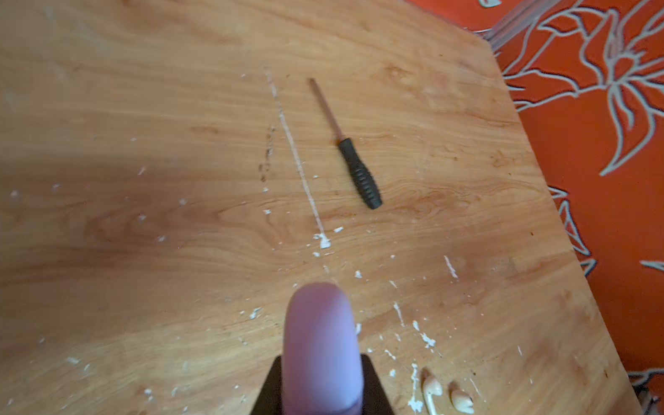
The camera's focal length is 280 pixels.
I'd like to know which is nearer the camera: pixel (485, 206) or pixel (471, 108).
pixel (485, 206)
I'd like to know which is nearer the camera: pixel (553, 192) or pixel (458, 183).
pixel (458, 183)
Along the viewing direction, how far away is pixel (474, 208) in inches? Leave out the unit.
16.2
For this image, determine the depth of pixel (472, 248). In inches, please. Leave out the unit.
14.9
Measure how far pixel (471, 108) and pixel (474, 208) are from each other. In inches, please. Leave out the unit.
7.5
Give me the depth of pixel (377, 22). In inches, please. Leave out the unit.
16.7
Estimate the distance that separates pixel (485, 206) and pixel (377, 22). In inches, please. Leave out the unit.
11.9
